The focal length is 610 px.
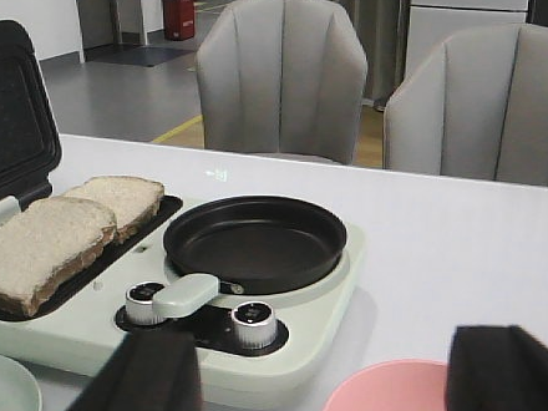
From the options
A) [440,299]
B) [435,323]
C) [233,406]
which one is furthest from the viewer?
[440,299]

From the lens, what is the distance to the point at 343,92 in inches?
67.85

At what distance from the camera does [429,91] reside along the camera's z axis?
1.28m

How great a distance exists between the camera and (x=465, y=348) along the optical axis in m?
0.10

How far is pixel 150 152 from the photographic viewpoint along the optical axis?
3.278 ft

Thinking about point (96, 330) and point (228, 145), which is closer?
point (96, 330)

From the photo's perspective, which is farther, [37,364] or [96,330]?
[37,364]

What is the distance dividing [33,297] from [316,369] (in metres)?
0.22

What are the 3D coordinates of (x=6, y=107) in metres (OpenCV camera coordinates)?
(-0.271, -0.099, 0.646)

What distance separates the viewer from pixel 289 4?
180.2 cm

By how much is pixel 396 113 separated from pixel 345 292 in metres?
0.83

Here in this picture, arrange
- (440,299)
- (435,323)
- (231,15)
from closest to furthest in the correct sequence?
(435,323) → (440,299) → (231,15)

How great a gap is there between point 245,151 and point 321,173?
984 millimetres

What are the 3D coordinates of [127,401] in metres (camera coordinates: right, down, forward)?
(-0.020, 0.027, 0.087)

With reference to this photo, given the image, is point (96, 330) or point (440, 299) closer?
point (96, 330)

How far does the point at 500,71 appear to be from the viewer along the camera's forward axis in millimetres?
1278

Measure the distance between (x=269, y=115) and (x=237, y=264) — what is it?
4.438ft

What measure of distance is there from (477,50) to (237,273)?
965 mm

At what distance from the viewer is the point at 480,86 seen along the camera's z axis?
1.28 m

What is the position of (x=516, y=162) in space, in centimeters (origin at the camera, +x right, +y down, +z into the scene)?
(51.4, -9.1, 127.8)

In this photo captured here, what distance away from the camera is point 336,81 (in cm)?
173.0

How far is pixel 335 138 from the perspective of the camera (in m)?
1.79

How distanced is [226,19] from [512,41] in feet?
2.71
